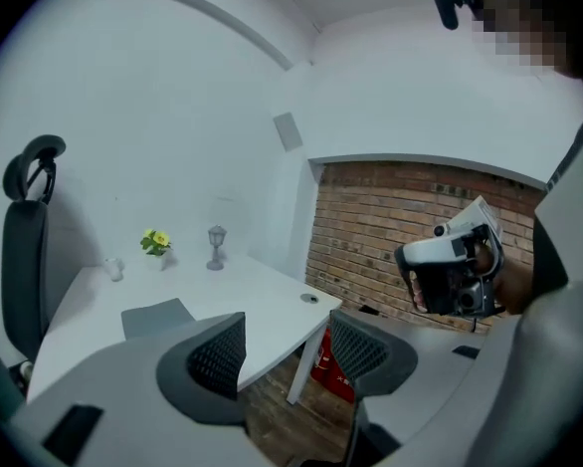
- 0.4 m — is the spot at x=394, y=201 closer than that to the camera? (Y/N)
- N
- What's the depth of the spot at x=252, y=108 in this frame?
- about 0.678 m
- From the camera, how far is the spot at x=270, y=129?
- about 0.803 m
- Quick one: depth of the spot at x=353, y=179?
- about 0.856 m
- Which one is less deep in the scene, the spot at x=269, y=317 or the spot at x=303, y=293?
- the spot at x=269, y=317
